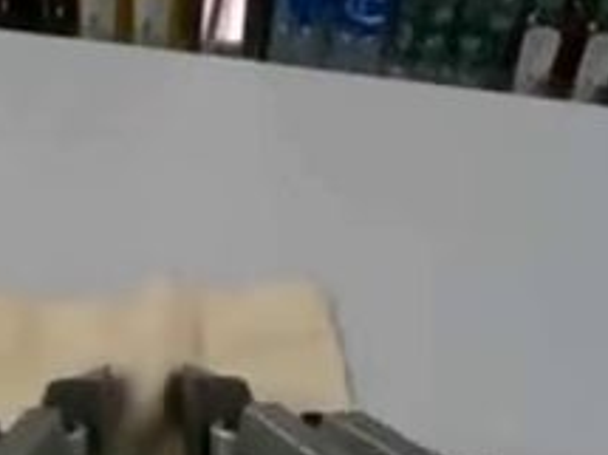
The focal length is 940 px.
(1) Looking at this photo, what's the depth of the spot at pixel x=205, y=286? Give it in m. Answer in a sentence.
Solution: The spot at pixel x=205, y=286 is at a depth of 0.370 meters.
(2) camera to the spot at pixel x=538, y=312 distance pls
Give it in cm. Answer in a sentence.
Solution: Along the camera's viewing axis, the spot at pixel x=538, y=312 is 39.2 centimeters out.
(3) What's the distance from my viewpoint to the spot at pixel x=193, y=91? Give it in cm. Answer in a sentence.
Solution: The spot at pixel x=193, y=91 is at a depth of 48.1 centimeters.
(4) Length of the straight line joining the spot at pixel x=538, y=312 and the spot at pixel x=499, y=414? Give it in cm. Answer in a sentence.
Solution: In the real scene, the spot at pixel x=538, y=312 and the spot at pixel x=499, y=414 are separated by 6.0 centimeters, point to point.
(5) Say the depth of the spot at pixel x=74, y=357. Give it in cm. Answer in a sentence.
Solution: In camera coordinates, the spot at pixel x=74, y=357 has a depth of 32.7 centimeters.
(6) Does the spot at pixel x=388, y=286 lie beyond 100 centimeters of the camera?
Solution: no
